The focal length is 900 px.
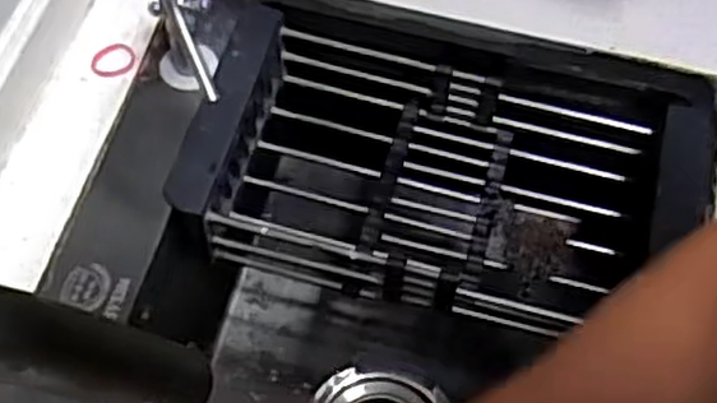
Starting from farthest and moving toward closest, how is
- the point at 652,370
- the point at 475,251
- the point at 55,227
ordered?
the point at 475,251, the point at 55,227, the point at 652,370

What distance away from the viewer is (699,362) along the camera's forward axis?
15.00 inches

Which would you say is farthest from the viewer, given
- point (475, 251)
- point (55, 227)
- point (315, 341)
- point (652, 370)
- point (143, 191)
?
point (315, 341)

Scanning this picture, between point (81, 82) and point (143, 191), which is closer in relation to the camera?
point (81, 82)

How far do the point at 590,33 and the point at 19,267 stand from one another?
451 mm

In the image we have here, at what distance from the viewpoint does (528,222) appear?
0.697 meters

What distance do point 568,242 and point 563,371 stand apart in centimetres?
30.8

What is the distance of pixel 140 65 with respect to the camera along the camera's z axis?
0.684 m

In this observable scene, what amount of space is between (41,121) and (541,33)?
38.2 cm

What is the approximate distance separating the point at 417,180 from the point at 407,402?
19.3cm

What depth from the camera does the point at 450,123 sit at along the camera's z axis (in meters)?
0.745

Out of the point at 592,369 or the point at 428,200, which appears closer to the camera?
the point at 592,369

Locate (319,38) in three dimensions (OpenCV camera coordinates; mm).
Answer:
(-30, -128, 714)

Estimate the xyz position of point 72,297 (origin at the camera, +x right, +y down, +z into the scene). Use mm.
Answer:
(-188, 64, 596)

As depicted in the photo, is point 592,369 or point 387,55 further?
point 387,55

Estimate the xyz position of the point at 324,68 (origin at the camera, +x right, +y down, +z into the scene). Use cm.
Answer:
(-2.7, -10.9, 74.1)

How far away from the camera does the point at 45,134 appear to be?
2.174ft

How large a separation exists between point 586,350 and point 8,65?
445mm

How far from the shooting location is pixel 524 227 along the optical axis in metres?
0.696

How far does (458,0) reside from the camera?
708 mm

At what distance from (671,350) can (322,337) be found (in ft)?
1.837

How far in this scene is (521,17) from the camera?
69.9cm

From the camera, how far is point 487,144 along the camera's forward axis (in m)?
0.739
